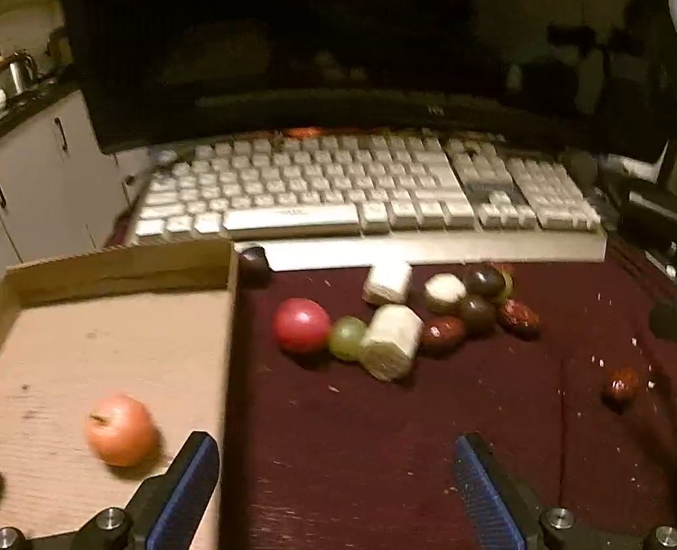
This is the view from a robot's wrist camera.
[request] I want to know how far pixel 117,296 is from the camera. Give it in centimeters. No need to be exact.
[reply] 26cm.
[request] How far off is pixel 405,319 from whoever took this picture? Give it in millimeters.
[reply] 214mm.
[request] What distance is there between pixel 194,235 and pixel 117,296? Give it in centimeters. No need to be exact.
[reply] 8cm.
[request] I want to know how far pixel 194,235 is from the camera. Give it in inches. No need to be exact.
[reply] 12in.
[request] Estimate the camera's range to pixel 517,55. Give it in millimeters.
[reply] 343mm.
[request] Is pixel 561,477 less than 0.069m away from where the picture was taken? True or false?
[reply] False.
